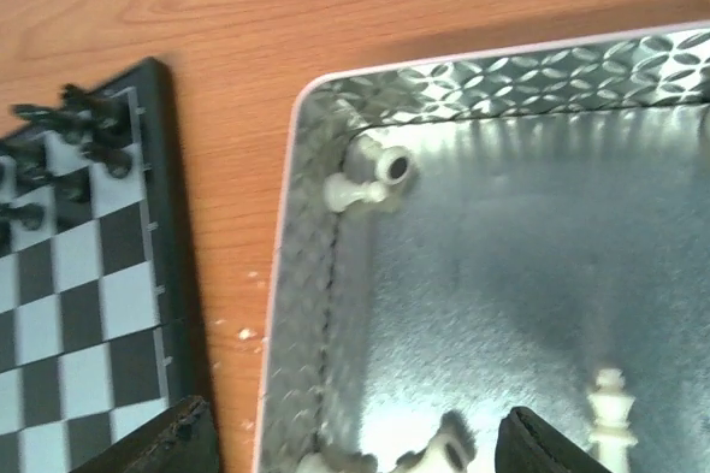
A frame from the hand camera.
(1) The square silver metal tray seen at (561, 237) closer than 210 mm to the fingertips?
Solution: yes
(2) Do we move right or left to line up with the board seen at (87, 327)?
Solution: left
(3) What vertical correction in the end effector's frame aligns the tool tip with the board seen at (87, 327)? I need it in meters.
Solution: down by 0.063 m
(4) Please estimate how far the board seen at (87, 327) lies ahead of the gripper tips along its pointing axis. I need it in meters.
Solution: 0.119 m
